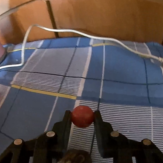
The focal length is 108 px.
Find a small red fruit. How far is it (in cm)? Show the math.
Position in the image: (82, 116)
Endpoints: (82, 105), (82, 128)
Apparent size = 128 - 105 = 23 px
True size ≈ 2.4 cm
Distance from the camera = focal length · true size / apparent size = 108 · 2.4 / 23 = 11.3 cm
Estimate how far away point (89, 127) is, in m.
0.157
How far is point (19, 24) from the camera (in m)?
0.331
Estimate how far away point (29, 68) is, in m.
0.258
